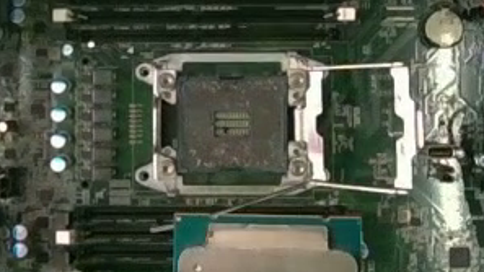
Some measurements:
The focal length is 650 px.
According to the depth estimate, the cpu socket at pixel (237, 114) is 0.345 m from the camera.
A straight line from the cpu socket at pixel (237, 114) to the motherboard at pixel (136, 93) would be 0.055 m long.
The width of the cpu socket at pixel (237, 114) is 0.086 m.
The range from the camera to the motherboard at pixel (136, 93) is 0.348 m.
